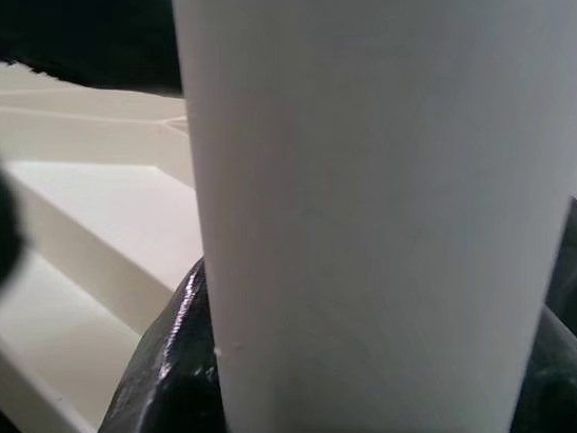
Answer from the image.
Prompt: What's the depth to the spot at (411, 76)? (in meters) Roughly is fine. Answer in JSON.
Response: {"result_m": 0.05}

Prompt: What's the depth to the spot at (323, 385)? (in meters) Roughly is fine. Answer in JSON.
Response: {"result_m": 0.05}

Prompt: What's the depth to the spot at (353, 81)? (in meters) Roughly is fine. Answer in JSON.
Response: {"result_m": 0.05}

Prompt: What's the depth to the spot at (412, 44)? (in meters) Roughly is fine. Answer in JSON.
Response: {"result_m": 0.04}

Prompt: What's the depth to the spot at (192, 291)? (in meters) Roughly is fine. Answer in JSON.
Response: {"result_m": 0.07}

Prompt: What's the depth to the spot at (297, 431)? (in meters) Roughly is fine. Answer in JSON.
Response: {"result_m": 0.06}

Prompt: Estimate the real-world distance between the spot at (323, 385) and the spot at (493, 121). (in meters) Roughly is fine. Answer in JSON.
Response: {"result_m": 0.04}

